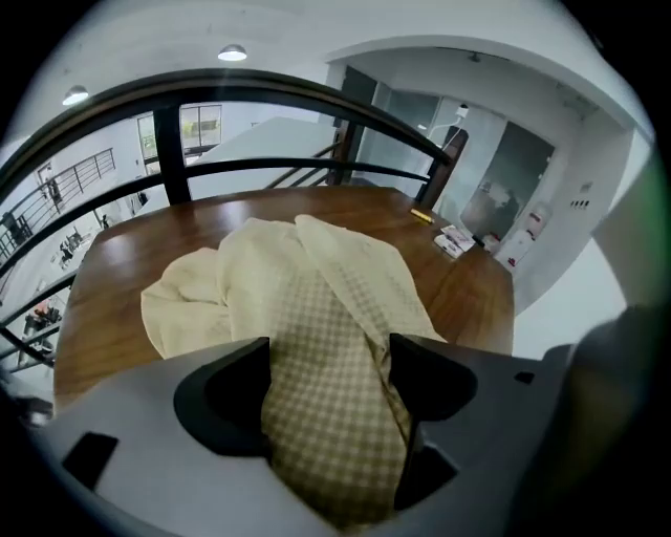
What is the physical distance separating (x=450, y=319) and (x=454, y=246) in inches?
8.85

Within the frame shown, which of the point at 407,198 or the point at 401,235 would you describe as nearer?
the point at 401,235

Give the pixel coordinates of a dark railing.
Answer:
[262,90]

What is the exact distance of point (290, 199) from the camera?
340 mm

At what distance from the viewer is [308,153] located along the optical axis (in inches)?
65.93

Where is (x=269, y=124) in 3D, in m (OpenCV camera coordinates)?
(-0.637, -1.395, 1.209)

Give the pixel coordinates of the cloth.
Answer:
(321, 314)

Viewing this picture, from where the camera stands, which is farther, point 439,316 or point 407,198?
point 407,198

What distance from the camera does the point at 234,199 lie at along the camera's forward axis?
0.978 feet

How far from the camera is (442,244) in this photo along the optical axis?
323 millimetres

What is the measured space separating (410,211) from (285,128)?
5.530 ft

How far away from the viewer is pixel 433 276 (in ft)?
0.798

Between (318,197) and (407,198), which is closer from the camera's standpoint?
(318,197)

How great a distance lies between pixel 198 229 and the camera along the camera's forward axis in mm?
213

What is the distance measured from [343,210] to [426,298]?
251mm

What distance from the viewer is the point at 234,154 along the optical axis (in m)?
1.220

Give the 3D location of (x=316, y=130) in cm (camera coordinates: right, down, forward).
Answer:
(-20.4, -155.2, 151.6)

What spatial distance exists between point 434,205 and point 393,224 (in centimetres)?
117.3

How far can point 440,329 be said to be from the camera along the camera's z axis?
0.168 m
